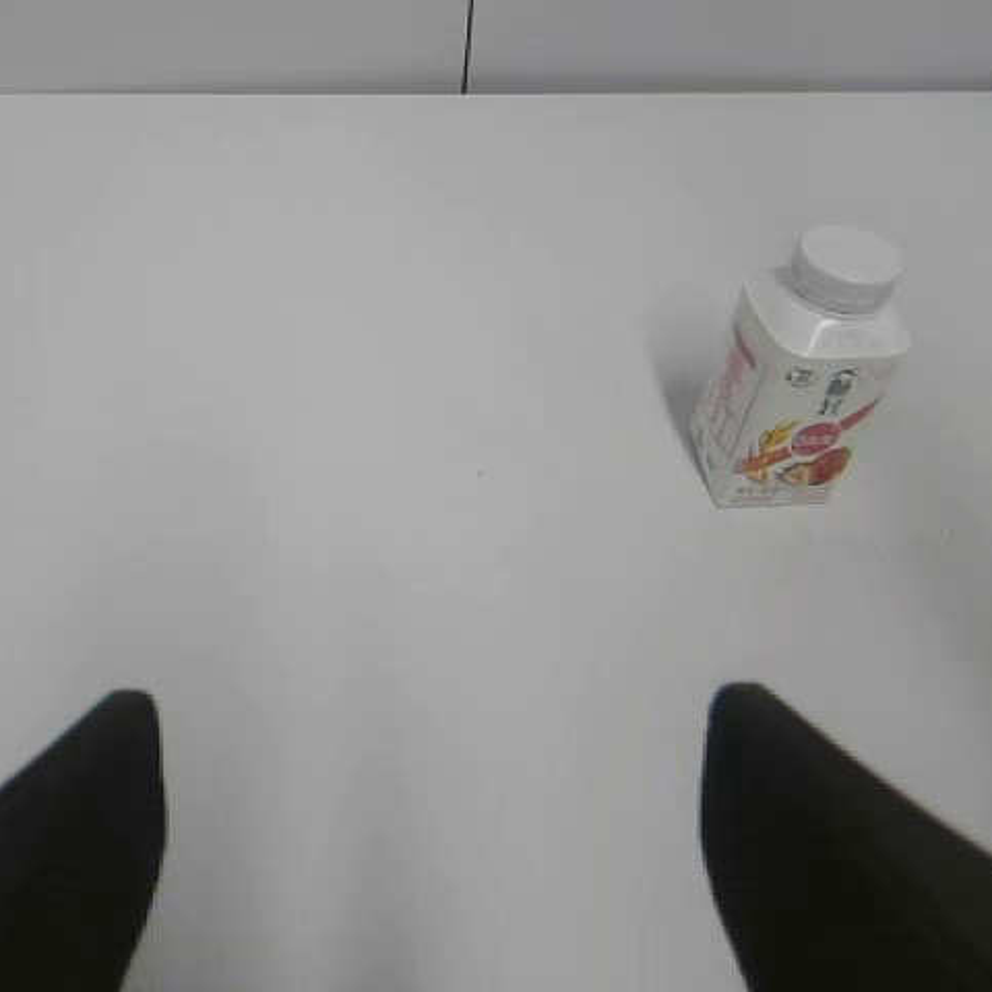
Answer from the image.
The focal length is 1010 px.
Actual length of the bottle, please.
About 5 inches, I think.
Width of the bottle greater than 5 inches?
no
